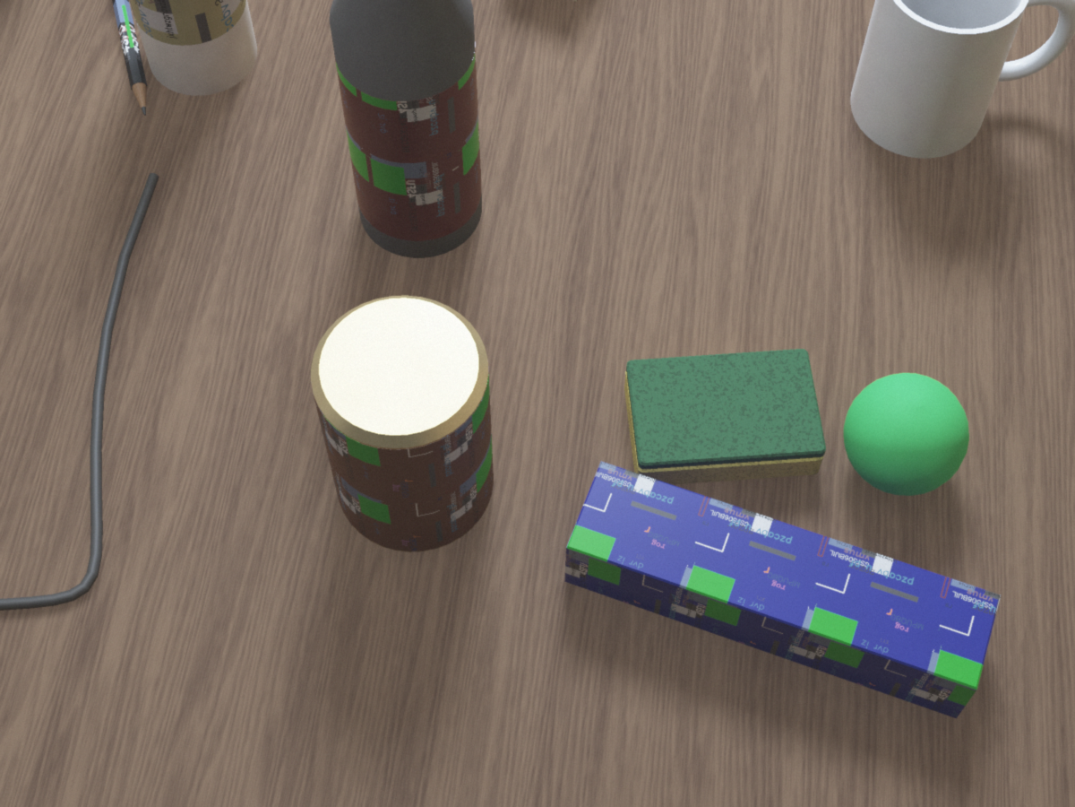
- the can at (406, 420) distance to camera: 651 mm.
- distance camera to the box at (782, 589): 692 mm.
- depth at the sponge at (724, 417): 750 mm.
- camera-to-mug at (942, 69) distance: 796 mm.
